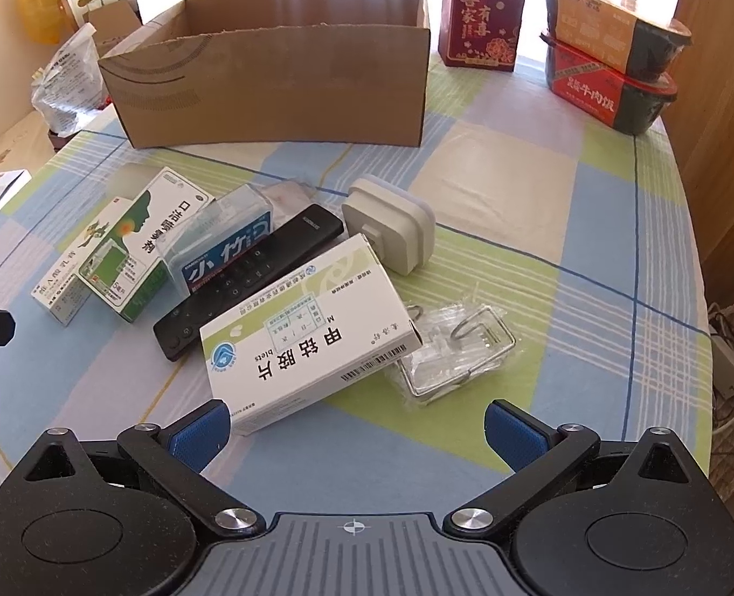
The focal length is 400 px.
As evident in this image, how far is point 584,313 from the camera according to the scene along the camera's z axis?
0.913ft

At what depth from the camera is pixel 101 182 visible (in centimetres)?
37.5

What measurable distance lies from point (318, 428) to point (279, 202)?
19.0 cm

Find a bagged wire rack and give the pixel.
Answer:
[457,351]

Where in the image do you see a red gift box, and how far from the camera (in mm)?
(482, 21), 439 mm

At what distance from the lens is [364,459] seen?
221 mm

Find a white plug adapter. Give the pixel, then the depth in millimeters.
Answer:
[393, 226], 253 millimeters

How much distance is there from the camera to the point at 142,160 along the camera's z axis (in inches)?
15.52

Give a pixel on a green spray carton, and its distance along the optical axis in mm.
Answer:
[136,242], 261 mm

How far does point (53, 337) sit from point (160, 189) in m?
0.16

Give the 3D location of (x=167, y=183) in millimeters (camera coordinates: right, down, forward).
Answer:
(-156, -91, 281)

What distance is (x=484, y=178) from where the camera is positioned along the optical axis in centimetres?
36.3

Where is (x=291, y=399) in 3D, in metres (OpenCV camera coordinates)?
(-0.040, 0.053, 0.206)

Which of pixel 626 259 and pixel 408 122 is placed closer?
pixel 626 259

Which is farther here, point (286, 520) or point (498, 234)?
point (498, 234)

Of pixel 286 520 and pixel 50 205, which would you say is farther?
pixel 50 205

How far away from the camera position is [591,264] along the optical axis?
30.5 centimetres

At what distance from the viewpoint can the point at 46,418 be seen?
0.22 m

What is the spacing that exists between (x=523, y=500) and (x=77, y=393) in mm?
300

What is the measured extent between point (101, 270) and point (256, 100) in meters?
0.22

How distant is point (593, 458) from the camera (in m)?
0.08

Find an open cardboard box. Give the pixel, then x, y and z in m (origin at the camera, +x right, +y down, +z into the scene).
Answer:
(274, 90), at (-0.086, -0.198, 0.339)

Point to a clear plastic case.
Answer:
[222, 242]
